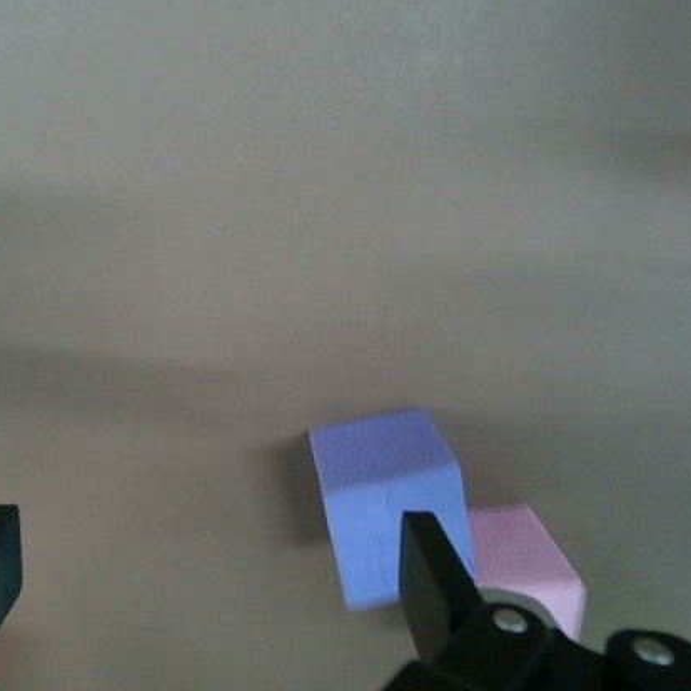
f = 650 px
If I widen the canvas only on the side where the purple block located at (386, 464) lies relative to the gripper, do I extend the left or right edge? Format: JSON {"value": "right"}
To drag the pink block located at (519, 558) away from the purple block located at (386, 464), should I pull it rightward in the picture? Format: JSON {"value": "yes"}
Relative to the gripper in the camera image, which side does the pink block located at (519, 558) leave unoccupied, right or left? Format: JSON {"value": "left"}
